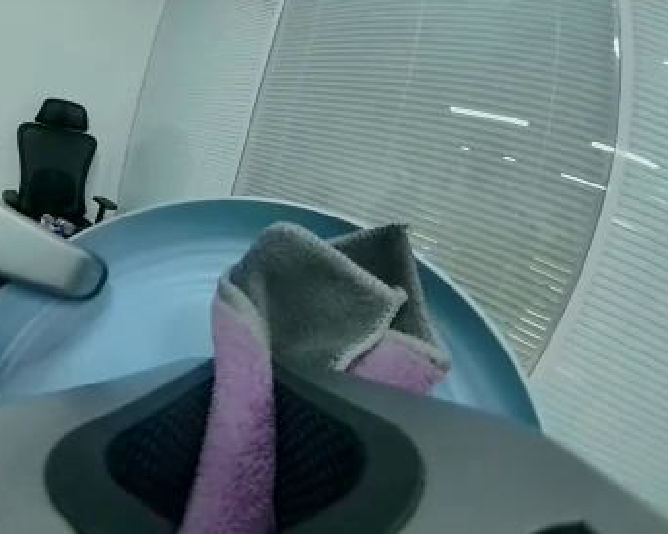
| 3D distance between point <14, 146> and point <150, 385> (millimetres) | 2007 |
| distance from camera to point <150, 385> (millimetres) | 74 |
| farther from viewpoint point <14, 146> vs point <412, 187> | point <14, 146> |
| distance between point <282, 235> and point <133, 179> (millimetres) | 1778 |
